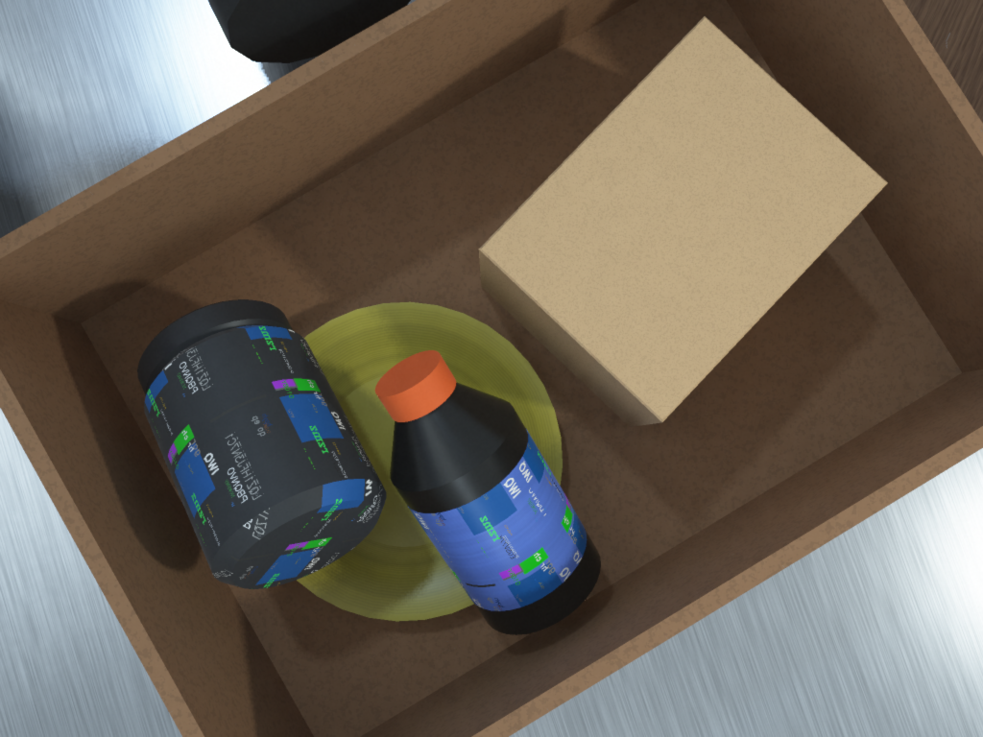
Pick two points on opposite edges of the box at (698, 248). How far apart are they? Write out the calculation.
True size ≈ 10.1 cm
Opposite edges: (583, 140), (765, 311)
Size in pixels = √((765 - 583)² + (311 - 140)²) = 250 px
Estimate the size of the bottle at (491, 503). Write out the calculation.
True size ≈ 12.7 cm
Opposite edges: (398, 364), (567, 616)
Size in pixels = √((567 - 398)² + (616 - 364)²) = 303 px
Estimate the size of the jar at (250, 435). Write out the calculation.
True size ≈ 12.2 cm
Opposite edges: (189, 312), (317, 569)
Size in pixels = √((317 - 189)² + (569 - 312)²) = 287 px
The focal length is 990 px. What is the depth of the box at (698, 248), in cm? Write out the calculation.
Distance = focal length × true size / size in pixels = 990 × 10.1 / 250 = 40.0 cm
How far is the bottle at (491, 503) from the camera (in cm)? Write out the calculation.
Distance = focal length × true size / size in pixels = 990 × 12.7 / 303 = 41.5 cm
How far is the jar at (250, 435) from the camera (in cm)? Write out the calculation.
Distance = focal length × true size / size in pixels = 990 × 12.2 / 287 = 42.1 cm
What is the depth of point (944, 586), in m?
0.488
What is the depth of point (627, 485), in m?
0.488
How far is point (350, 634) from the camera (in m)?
0.482
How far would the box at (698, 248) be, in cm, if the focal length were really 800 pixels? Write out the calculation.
Distance = focal length × true size / size in pixels = 800 × 10.1 / 250 = 32.3 cm
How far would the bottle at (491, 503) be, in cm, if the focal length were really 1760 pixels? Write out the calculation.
Distance = focal length × true size / size in pixels = 1760 × 12.7 / 303 = 73.8 cm
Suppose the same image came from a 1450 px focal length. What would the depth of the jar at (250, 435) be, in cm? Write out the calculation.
Distance = focal length × true size / size in pixels = 1450 × 12.2 / 287 = 61.6 cm
